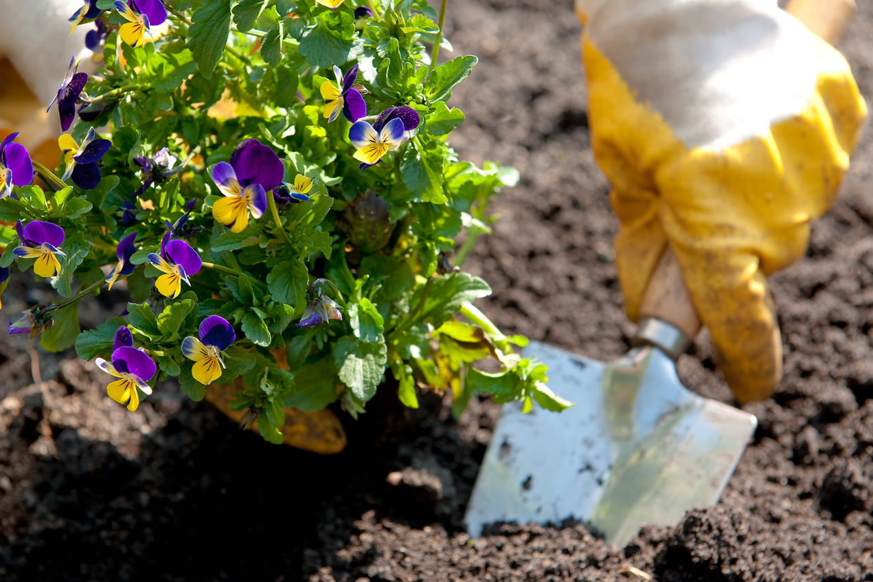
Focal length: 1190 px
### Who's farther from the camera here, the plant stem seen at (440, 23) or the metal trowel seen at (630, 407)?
That would be the metal trowel.

